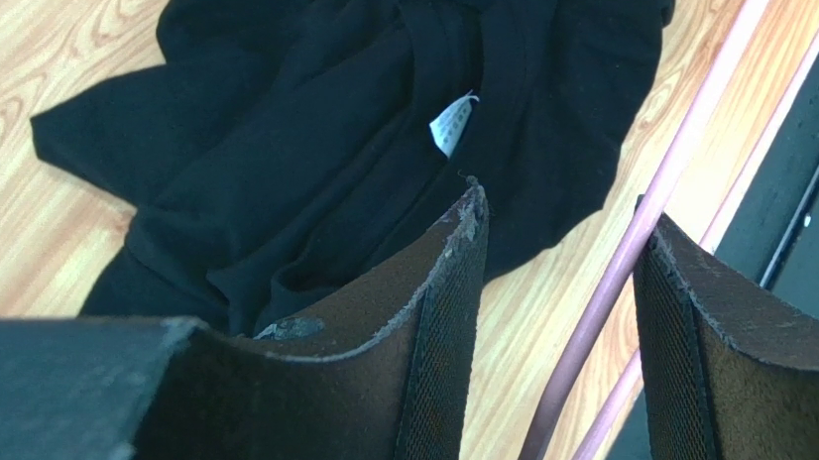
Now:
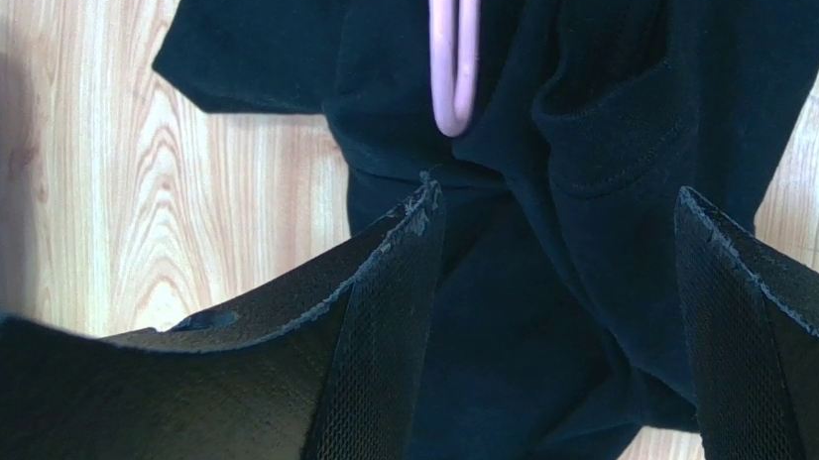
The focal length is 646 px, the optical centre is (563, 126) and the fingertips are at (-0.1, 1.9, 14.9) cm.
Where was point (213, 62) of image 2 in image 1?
[78, 136]
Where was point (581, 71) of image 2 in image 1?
[310, 266]
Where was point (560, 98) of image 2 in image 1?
[290, 277]
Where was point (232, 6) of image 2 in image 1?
[118, 112]
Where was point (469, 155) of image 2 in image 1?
[216, 281]
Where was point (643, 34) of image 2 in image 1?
[352, 263]
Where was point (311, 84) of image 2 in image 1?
[138, 185]
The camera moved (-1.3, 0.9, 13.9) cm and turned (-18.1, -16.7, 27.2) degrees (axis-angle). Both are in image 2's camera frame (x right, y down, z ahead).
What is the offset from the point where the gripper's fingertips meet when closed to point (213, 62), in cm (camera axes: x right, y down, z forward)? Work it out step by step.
Same point in image 1: (78, 136)
Lens distortion: small
Without the rotation = (78, 136) rotated by (18.1, 16.7, -27.2) degrees = (326, 99)
Shift in x = 326 - 213 = 113 px
Pixels from centre = 326 - 563 = -237 px
Depth = (focal length * move right - pixels from centre * move ahead) / shift = (646 * (-1.3) - (-237) * 13.9) / 113 = (-839.8 - (-3294.3)) / 113 = 2454.5 / 113 = 21.7 cm
Right of the camera ~ -11.9 cm
Down from the camera ~ -2.1 cm
From the fingertips = (right, down, depth) - fingertips = (-11.9, -2.1, 21.7) - (-0.1, 1.9, 14.9) = (-11.8, -4.0, 6.8) cm
Between the fingers? no
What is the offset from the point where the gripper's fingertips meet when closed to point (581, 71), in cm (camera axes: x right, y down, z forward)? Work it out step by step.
Same point in image 1: (310, 266)
Lens distortion: too large to triangulate
Depth ~ 16.6 cm
Right of the camera = (x - centre x) * depth / focal length = (581 - 563) * 16.6 / 646 = 0.5 cm
Down from the camera = (y - centre y) * depth / focal length = (71 - 126) * 16.6 / 646 = -1.4 cm
From the fingertips = (right, down, depth) - fingertips = (0.5, -1.4, 16.6) - (-0.1, 1.9, 14.9) = (0.6, -3.3, 1.7) cm
Between the fingers? no
